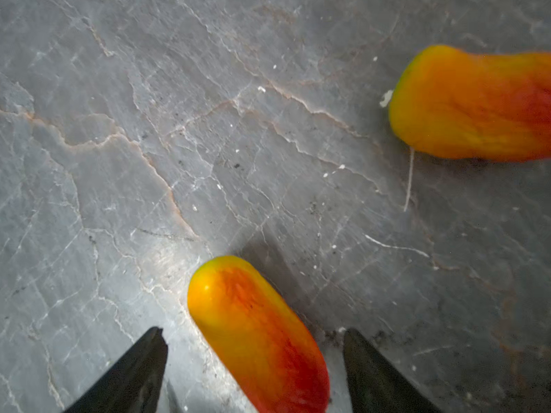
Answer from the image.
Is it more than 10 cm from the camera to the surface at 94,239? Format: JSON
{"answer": true}
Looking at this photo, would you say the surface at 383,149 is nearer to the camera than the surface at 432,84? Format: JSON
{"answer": false}
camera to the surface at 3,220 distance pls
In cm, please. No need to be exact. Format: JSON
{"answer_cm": 14}
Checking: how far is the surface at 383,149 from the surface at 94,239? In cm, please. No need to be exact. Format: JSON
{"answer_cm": 18}
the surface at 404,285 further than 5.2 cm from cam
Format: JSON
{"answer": true}
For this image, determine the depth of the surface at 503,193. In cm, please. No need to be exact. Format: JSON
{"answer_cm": 13}
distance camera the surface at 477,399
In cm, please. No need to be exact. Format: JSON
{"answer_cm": 12}
